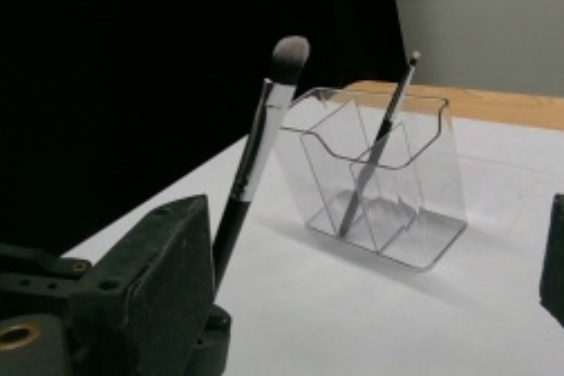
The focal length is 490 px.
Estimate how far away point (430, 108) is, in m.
0.315
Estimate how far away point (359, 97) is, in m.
0.361
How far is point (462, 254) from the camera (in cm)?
33.3
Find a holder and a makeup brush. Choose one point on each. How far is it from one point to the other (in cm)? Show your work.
Holder: pixel (410, 222), depth ≈ 30.8 cm
Makeup brush: pixel (292, 52), depth ≈ 13.5 cm
Gap across the image ≈ 8.3 cm
Depth gap = 30.8 − 13.5 = 17.3 cm
Total distance = √(gap across the image² + depth gap²) = √(8.3² + 17.3²) = 19.2 cm
